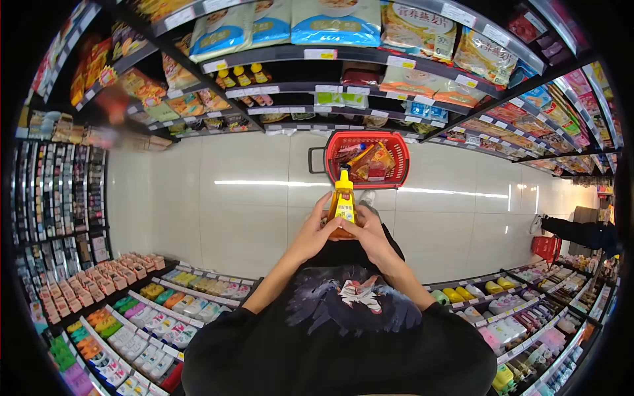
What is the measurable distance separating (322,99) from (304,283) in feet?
2.92

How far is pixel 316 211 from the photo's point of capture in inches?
17.00

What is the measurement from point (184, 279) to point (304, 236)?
1.42m

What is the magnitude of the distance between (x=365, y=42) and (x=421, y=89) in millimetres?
364

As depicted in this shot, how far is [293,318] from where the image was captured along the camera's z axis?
25.4 cm

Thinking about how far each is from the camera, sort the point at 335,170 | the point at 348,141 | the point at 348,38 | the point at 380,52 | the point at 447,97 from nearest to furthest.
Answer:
the point at 348,38, the point at 380,52, the point at 447,97, the point at 348,141, the point at 335,170

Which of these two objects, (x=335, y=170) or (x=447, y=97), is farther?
(x=335, y=170)

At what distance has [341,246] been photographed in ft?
3.09

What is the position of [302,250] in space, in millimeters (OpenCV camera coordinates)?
(-33, 97, 394)

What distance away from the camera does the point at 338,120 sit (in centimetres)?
128.8

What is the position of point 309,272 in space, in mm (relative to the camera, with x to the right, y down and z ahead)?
(-20, 145, 398)

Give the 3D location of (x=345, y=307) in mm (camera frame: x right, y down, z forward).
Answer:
(41, 168, 287)

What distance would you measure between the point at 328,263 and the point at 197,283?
1.05 m

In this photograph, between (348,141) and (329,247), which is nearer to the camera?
(329,247)

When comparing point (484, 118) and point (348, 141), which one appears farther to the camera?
point (348, 141)

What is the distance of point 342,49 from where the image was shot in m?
0.57

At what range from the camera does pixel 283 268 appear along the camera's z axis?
15.09 inches

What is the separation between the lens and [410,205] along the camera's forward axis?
1.37 m

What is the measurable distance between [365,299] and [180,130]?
1.63 m

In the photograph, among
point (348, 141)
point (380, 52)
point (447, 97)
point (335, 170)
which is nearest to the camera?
point (380, 52)

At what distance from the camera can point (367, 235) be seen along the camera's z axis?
15.53 inches

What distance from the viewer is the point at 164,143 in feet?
4.09

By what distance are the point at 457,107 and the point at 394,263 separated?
0.82 meters
